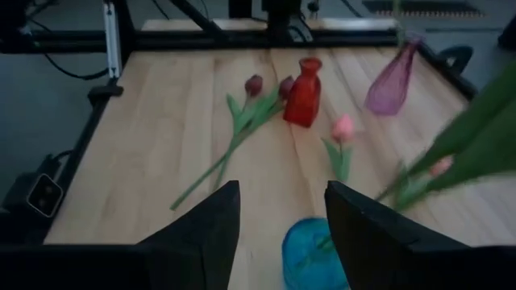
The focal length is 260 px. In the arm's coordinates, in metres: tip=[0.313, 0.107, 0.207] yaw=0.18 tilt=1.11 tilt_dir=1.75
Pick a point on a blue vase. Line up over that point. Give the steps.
Blue vase: at (310, 254)
Where the gripper would land: below the image
Offset right in the image ≈ 0.033 m
Offset up in the image ≈ 0.026 m
Image right, in the arm's axes = (cos(yaw), sin(yaw)) = (cos(0.18), sin(0.18)) = (0.984, 0.179)
Image up, in the arm's axes = (-sin(yaw), cos(yaw)) = (-0.179, 0.984)
Move = offset right × image right + offset up × image up = 0.033 × (0.984, 0.179) + 0.026 × (-0.179, 0.984) = (0.028, 0.031) m
Target = tip + move = (0.313, 0.107) + (0.028, 0.031) = (0.341, 0.138) m
Length of the move = √(0.028² + 0.031²) = 0.042 m
Lined up before the move (within 0.02 m)? 0.042 ≥ 0.02, so no
